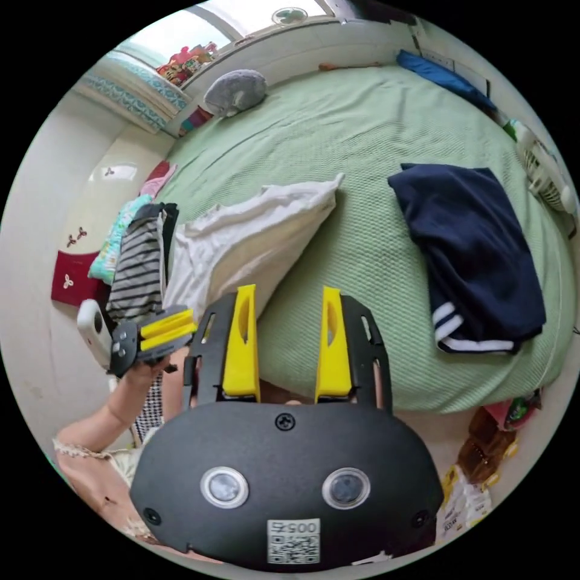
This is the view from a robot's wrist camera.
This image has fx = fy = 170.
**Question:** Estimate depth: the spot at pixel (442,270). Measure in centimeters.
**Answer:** 14.6

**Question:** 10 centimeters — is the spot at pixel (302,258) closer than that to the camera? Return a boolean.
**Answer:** False

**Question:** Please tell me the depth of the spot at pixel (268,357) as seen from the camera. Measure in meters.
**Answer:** 0.268

